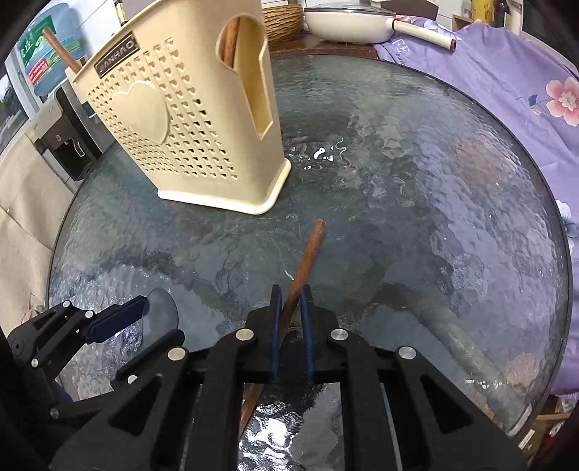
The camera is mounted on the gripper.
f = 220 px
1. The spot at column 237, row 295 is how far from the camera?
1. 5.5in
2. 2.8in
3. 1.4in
1
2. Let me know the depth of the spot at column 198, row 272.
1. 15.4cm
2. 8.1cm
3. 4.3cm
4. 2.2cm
1
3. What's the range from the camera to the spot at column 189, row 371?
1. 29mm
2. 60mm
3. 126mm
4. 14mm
2
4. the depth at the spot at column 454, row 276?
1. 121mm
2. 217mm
1
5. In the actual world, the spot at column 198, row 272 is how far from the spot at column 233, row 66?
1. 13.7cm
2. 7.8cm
1
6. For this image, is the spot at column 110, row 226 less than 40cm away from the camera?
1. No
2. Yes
2
